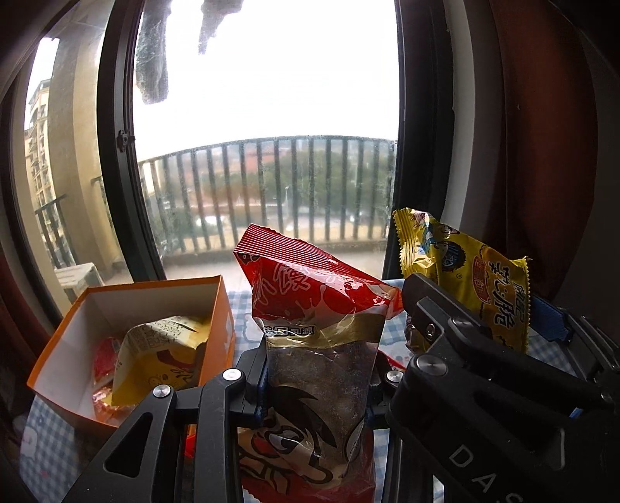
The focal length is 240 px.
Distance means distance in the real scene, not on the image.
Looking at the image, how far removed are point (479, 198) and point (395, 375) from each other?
21.48 inches

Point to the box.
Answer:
(162,355)

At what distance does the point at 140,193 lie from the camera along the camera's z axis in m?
0.473

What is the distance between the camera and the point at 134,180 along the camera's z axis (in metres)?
0.443

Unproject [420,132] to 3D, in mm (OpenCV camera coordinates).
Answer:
(256, -326, 458)

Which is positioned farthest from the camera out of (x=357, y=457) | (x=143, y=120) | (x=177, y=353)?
(x=143, y=120)

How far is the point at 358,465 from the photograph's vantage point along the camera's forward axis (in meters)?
0.069

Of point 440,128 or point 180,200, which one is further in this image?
point 180,200

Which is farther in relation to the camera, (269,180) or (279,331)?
(269,180)

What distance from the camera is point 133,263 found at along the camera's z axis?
19.78 inches

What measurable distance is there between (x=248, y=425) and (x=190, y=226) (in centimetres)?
60.4

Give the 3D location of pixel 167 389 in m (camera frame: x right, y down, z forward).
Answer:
(-0.050, 0.041, 0.063)

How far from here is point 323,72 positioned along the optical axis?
0.406m

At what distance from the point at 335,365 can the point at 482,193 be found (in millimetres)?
563

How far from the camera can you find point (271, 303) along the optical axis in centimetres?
10.5

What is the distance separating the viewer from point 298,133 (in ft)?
1.585

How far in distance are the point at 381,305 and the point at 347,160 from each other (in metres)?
0.522

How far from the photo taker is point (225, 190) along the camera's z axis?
53.1 centimetres
